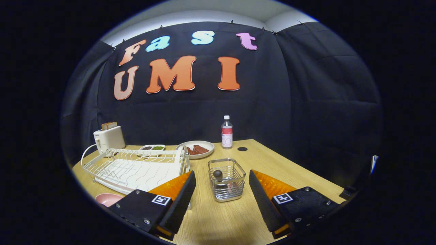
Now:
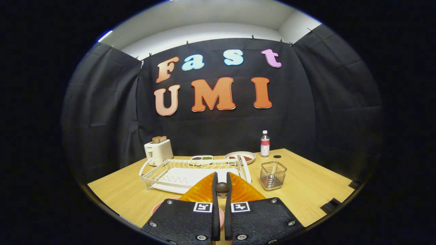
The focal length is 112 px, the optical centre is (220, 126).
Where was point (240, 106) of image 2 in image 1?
[201, 87]
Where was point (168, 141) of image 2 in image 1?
[118, 127]
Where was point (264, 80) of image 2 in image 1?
[233, 61]
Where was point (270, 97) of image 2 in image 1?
[238, 78]
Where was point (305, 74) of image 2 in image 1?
[283, 60]
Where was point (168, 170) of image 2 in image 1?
[112, 162]
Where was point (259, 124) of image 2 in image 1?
[223, 109]
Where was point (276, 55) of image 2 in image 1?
[252, 39]
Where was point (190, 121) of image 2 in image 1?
[144, 105]
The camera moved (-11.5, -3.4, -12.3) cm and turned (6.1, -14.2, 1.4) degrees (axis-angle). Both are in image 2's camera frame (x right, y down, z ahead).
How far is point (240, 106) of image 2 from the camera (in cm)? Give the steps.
Same point in image 1: (201, 87)
Lens distortion: too large to triangulate
Depth: about 82.3 cm
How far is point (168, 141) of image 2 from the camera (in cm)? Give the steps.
Same point in image 1: (118, 127)
Lens distortion: too large to triangulate
Depth: about 69.6 cm
